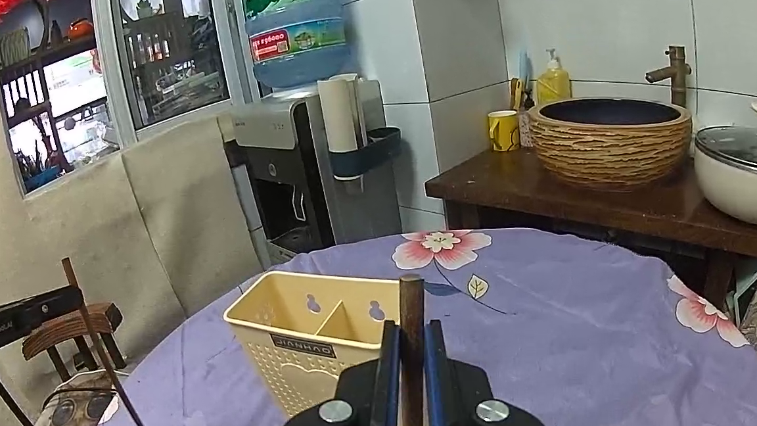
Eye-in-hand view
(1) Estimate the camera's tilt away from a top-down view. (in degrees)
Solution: 68
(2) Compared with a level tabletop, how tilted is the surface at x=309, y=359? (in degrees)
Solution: 88
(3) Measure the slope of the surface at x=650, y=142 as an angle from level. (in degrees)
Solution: 87
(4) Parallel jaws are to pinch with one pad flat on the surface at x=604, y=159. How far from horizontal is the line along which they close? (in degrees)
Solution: 11
